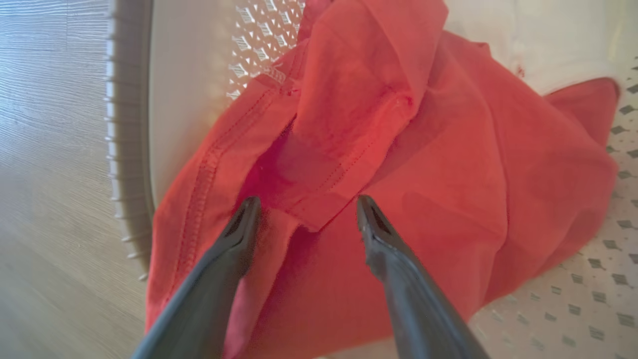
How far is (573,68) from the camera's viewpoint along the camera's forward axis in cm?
14.6

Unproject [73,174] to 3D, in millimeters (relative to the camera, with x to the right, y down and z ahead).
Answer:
(-382, 3, 371)

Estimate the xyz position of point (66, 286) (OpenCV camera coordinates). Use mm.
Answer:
(-469, 216, 434)

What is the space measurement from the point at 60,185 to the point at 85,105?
6.32 inches

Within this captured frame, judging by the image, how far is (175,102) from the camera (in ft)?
0.30

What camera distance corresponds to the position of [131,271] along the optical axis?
364 mm

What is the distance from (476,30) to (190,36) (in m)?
0.18

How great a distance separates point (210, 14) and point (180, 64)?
0.03 metres

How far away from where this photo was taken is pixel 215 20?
0.335 feet

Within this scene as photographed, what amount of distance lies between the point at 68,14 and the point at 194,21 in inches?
16.25

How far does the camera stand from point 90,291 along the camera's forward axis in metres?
0.41

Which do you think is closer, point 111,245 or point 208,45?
point 208,45

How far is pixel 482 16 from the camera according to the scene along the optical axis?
16.2 centimetres

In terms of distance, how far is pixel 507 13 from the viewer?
0.517 feet

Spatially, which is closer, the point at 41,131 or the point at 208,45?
the point at 208,45

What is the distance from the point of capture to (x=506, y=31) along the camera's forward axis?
0.520 ft

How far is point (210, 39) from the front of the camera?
0.10 meters

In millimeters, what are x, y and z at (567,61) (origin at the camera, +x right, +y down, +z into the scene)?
(161, -71, 147)

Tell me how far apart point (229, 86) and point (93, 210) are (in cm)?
40.8

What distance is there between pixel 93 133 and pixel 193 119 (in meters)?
0.36
